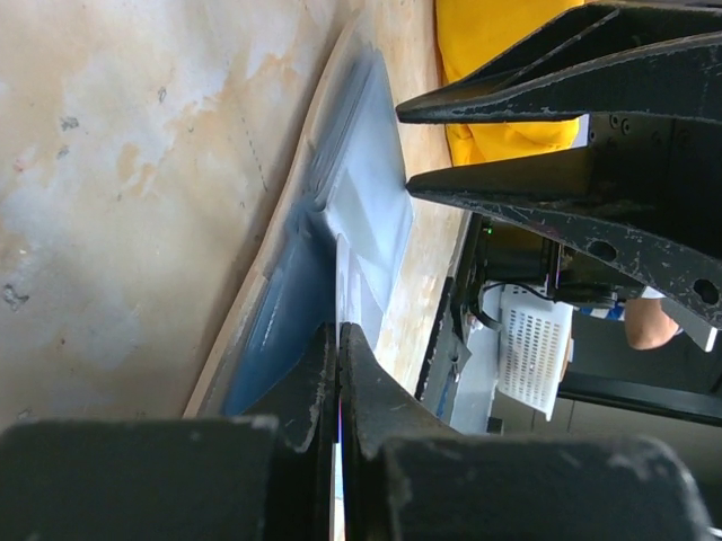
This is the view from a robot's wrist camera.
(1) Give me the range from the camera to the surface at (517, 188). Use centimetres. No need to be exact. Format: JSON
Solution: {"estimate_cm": 18}
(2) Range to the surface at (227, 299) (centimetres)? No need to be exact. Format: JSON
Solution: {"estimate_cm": 12}
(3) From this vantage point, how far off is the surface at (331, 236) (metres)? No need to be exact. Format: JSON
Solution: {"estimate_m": 0.14}
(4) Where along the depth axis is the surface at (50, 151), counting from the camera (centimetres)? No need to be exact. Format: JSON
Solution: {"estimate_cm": 7}
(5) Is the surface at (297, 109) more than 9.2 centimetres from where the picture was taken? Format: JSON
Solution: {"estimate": true}
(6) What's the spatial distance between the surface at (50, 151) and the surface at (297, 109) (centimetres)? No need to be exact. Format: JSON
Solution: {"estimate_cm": 8}
